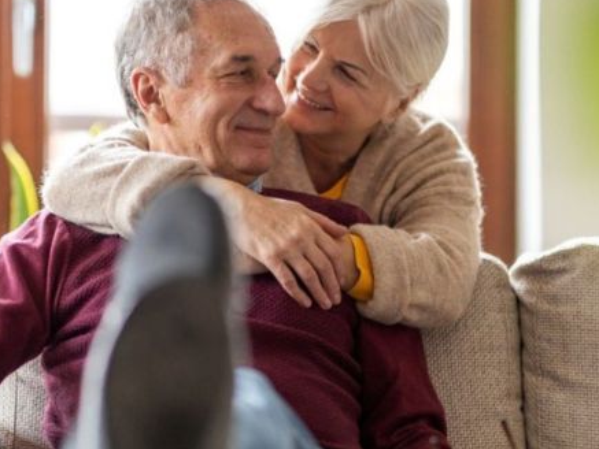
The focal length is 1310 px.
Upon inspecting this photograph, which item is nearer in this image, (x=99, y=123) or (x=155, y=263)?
(x=155, y=263)

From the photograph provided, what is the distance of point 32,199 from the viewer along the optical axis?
295 centimetres

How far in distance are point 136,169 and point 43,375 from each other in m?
0.34

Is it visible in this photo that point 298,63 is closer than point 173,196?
No

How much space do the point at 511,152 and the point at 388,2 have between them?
1.64 meters

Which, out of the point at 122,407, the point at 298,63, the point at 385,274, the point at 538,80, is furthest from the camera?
the point at 538,80

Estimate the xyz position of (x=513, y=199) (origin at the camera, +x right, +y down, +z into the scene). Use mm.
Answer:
(589, -70, 3579)

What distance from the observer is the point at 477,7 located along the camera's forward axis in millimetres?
3552

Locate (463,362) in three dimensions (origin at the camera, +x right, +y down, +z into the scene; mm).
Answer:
(238, 199, 1882)

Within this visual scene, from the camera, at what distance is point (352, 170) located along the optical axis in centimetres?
200

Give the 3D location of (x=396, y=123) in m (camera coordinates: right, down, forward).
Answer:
(0.15, -0.16, 2.07)

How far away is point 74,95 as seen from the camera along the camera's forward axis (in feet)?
11.7

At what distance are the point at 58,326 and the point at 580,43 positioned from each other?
6.42 ft

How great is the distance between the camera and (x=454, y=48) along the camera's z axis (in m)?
3.57

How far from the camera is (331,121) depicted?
2002 millimetres

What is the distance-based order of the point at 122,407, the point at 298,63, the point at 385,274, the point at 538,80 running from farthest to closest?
the point at 538,80 > the point at 298,63 > the point at 385,274 > the point at 122,407

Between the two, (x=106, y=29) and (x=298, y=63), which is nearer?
(x=298, y=63)

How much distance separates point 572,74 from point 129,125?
168 cm

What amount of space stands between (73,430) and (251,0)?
645 millimetres

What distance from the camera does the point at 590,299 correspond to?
190 cm

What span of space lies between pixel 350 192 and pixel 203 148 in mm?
263

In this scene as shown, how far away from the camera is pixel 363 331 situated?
5.73 feet

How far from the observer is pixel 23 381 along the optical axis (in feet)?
6.03
